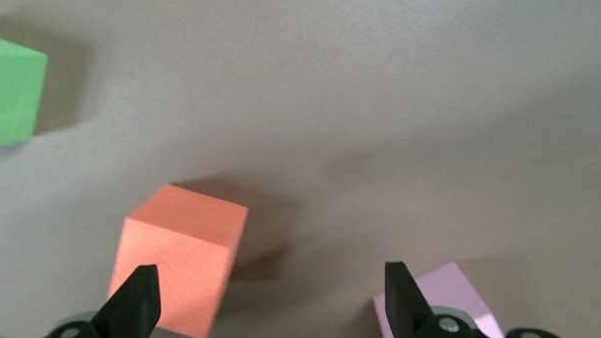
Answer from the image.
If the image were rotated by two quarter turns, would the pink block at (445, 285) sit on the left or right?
left
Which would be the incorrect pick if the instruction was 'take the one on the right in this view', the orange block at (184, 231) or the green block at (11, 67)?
the green block
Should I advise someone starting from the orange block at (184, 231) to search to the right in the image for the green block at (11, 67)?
no
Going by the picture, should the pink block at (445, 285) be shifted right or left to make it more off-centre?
right
